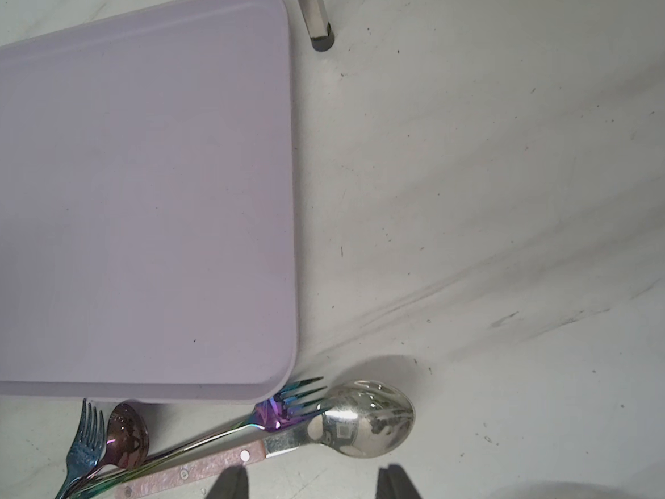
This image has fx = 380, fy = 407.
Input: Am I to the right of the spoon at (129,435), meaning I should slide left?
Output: yes
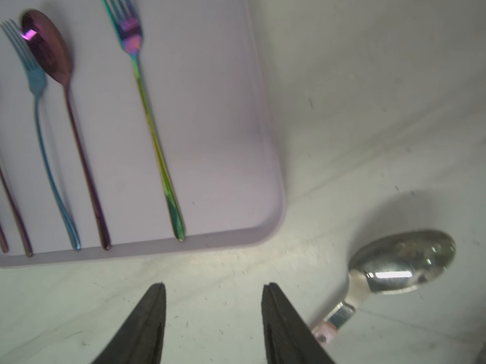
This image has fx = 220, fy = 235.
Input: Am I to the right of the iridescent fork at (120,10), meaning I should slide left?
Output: yes
